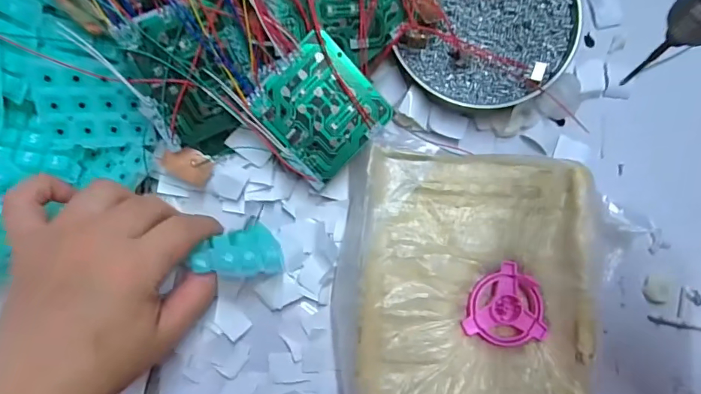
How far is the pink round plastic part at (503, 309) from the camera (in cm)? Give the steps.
Edge pixels: (460, 323), (547, 323)
Physical size ≈ 5.8 cm
Size in pixels = 547 - 460 = 87 px
Focal length ≈ 430 px
Depth = focal length · physical size / size in pixels = 430 · 5.8 / 87 = 28.7 cm
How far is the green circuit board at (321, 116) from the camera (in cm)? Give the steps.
Edge pixels: (277, 63), (360, 149)
Physical size ≈ 7.7 cm
Size in pixels = √((360 - 277)² + (149 - 63)²) = 120 px
Depth = focal length · physical size / size in pixels = 430 · 7.7 / 120 = 27.6 cm
